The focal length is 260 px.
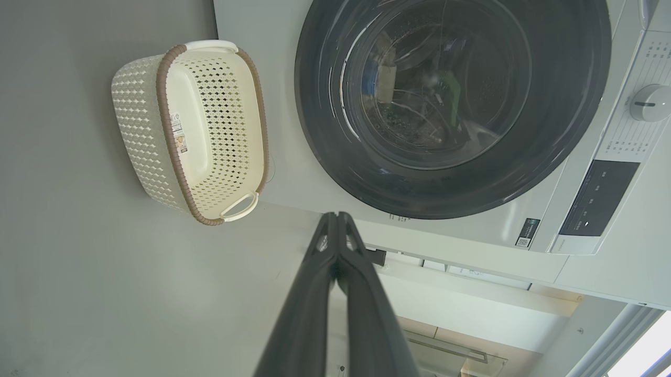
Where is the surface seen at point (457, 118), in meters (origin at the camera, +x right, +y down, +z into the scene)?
(0.223, -0.116, 0.466)

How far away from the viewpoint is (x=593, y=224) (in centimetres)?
42.6

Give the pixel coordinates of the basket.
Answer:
[141, 131]

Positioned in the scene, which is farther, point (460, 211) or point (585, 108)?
point (460, 211)

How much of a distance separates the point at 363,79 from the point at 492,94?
0.731 ft

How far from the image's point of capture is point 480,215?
0.49 metres

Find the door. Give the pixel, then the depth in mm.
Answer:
(324, 156), 505 mm

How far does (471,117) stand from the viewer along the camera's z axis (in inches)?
17.89

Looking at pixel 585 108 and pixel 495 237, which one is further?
pixel 495 237

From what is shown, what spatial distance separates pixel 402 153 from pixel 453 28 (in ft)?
0.74

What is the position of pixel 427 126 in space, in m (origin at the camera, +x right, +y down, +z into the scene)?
(0.178, -0.107, 0.496)

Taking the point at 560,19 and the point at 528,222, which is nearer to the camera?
the point at 560,19

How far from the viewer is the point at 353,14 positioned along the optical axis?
42.4cm

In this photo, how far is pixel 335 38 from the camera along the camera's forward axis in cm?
44.6

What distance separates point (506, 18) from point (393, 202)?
340mm

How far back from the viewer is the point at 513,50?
381mm

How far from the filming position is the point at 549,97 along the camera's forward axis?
1.229ft

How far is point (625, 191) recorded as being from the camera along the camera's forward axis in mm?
392

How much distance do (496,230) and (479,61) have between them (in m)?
0.31
